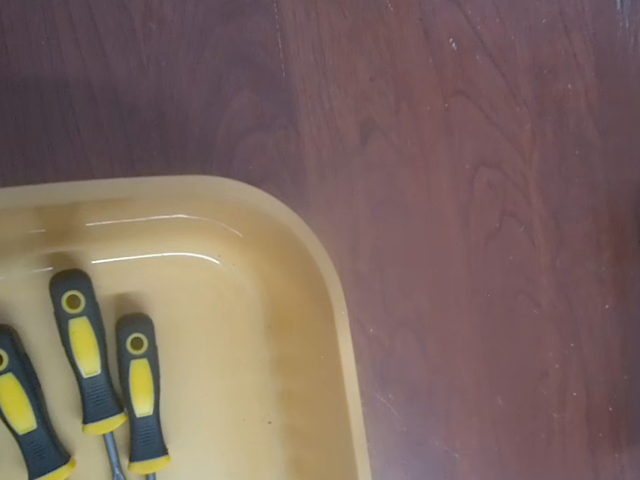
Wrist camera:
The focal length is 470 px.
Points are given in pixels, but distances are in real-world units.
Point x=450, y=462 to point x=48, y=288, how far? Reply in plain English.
Somewhere around 22.2 cm.

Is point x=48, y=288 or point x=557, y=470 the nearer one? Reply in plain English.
Point x=48, y=288, by the look of it.

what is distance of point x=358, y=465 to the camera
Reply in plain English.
16.7 cm from the camera.

